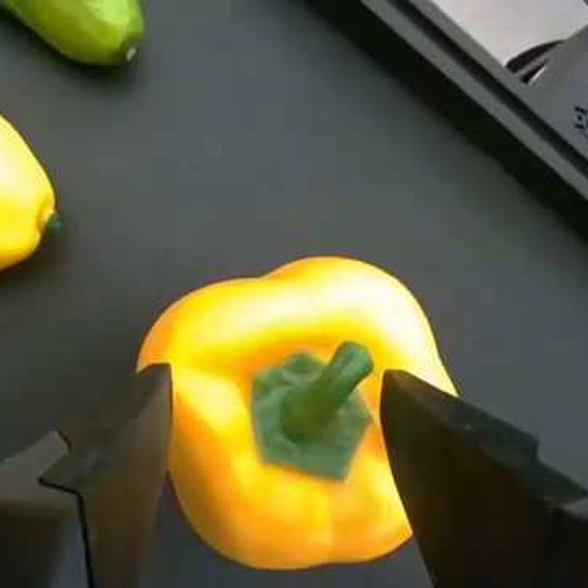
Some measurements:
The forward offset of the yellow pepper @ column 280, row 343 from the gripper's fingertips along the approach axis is 1.3cm.
